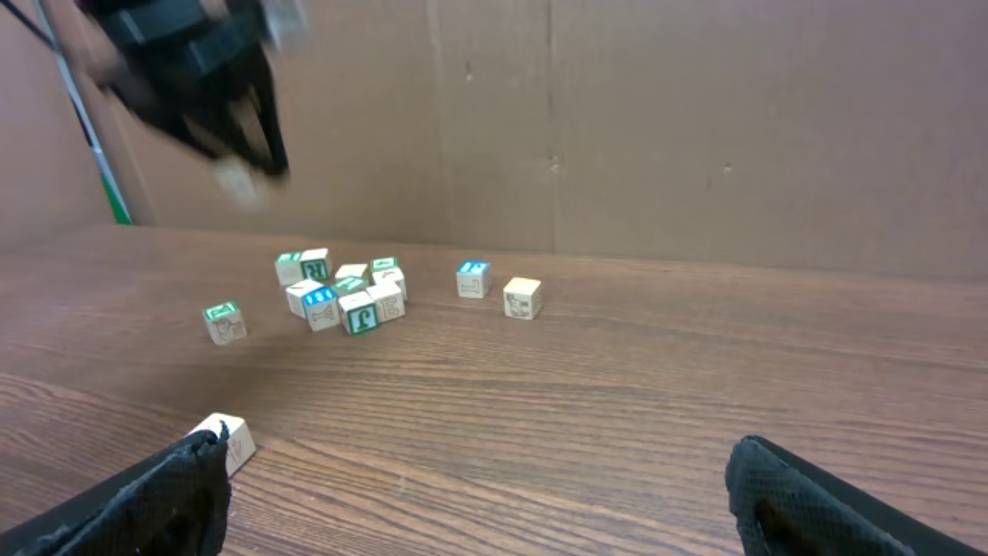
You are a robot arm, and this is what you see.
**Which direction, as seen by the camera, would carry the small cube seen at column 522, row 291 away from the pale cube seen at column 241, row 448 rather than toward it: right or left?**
Right.

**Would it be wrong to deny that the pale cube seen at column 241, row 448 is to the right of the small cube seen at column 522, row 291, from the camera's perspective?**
No.

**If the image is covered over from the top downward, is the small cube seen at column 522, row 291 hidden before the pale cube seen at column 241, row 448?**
Yes.

